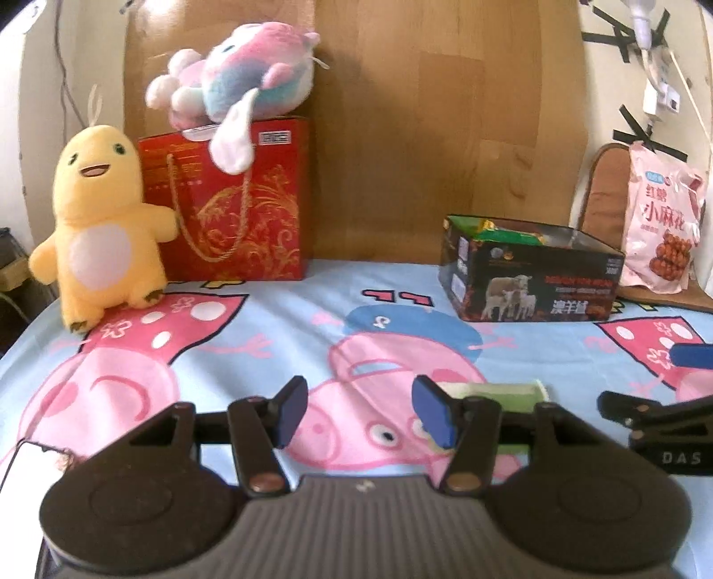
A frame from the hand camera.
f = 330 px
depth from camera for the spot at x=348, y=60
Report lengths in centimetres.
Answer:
35.5
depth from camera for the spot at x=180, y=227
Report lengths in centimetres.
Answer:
34.9
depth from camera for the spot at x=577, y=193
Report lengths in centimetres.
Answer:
43.0
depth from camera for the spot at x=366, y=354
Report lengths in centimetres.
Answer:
26.5
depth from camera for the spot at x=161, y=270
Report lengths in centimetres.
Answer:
33.1
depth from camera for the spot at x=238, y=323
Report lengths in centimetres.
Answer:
30.0
